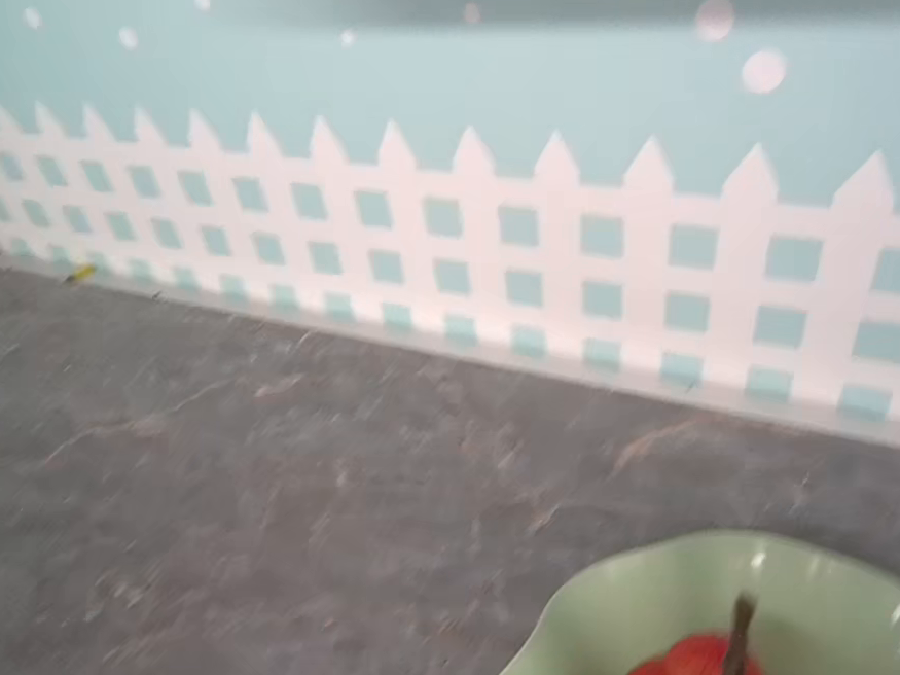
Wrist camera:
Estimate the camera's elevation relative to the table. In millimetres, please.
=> 351mm
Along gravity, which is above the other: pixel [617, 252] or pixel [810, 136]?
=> pixel [810, 136]
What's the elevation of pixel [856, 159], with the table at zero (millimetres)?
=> 150mm
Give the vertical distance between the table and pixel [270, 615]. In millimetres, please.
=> 0mm
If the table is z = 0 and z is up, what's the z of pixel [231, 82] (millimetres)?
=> 175mm
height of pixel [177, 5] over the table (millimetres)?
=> 226mm
